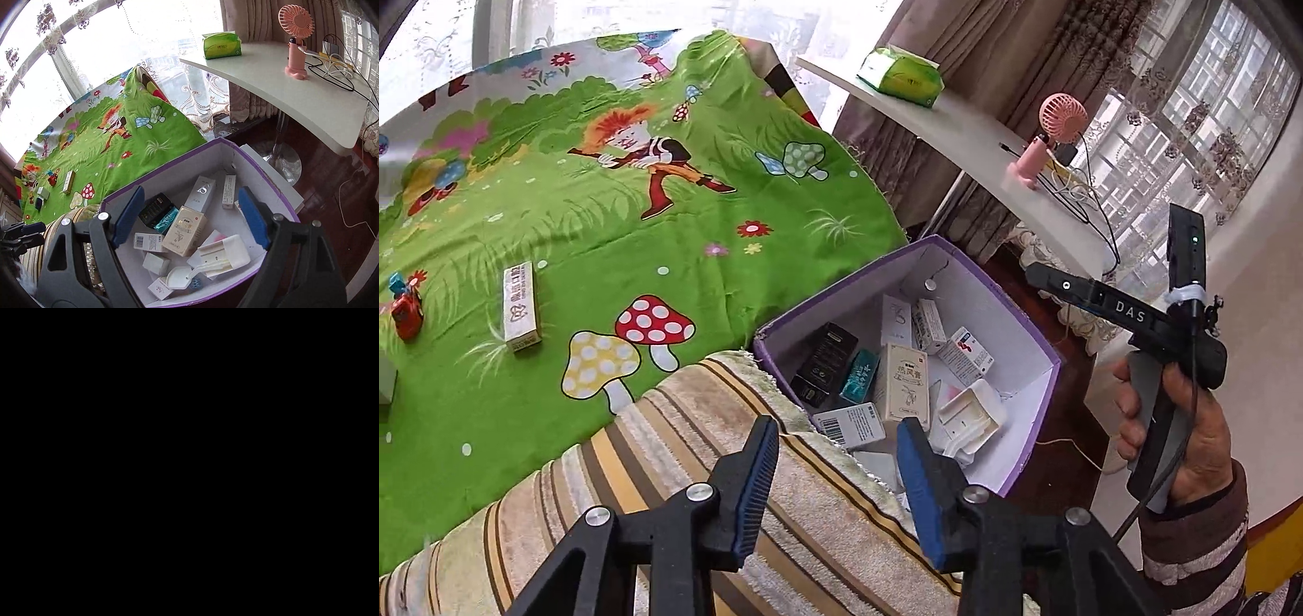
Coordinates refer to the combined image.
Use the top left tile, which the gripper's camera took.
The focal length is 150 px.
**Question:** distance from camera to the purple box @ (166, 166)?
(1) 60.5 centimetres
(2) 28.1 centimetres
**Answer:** (2) 28.1 centimetres

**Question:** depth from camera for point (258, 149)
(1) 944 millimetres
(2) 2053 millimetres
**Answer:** (1) 944 millimetres

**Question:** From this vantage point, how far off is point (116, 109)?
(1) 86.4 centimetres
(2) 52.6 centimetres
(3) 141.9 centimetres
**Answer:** (2) 52.6 centimetres

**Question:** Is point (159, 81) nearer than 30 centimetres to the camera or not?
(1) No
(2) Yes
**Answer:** (1) No

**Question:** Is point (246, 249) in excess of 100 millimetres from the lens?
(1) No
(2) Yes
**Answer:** (2) Yes

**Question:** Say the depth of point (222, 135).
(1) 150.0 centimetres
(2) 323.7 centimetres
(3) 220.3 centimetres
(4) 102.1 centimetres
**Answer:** (4) 102.1 centimetres

